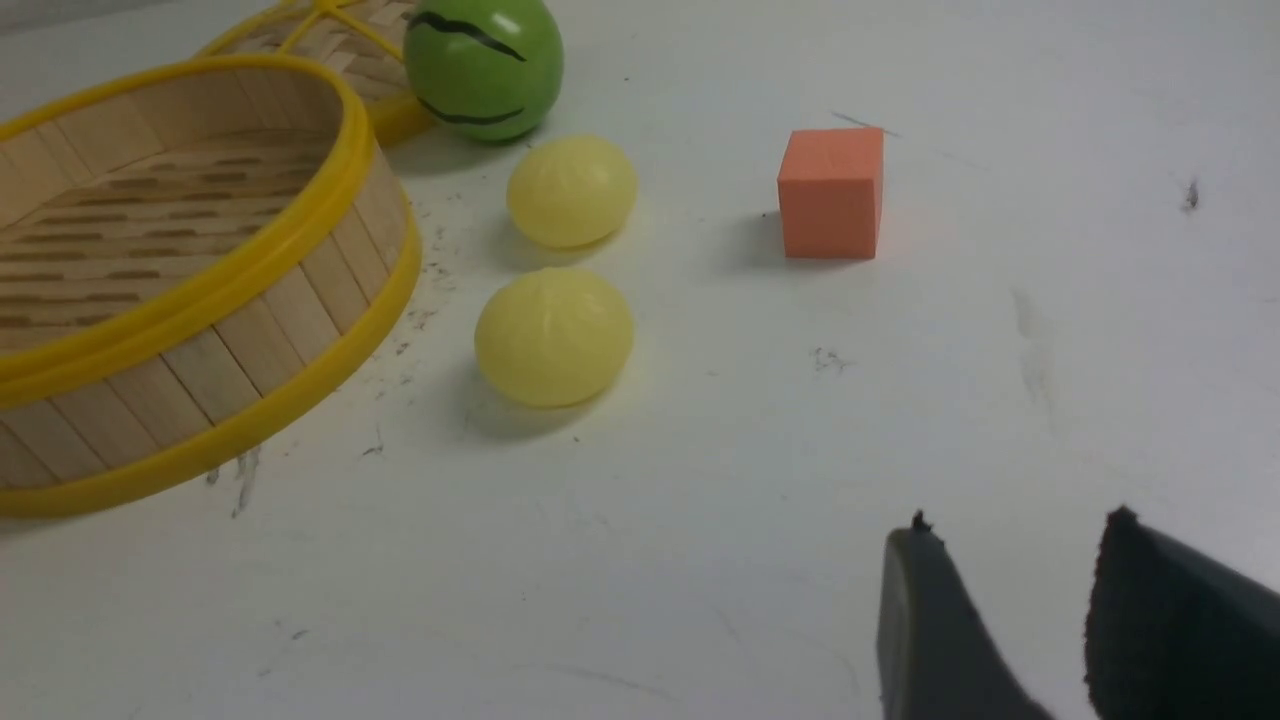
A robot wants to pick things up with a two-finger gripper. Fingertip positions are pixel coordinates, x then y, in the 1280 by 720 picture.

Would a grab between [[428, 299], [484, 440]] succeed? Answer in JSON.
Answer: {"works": false, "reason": "slips"}

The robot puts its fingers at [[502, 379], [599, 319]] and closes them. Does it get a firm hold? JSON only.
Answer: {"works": false, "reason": "too_narrow"}

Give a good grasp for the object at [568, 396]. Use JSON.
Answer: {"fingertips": [[459, 407], [636, 294]]}

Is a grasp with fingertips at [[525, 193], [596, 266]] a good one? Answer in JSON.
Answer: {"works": true}

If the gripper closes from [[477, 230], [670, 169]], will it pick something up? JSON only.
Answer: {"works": true}

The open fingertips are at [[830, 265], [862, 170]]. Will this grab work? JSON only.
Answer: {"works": true}

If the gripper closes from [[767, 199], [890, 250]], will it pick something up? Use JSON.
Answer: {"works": true}

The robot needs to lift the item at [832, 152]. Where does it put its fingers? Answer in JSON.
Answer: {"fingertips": [[763, 217], [914, 214]]}

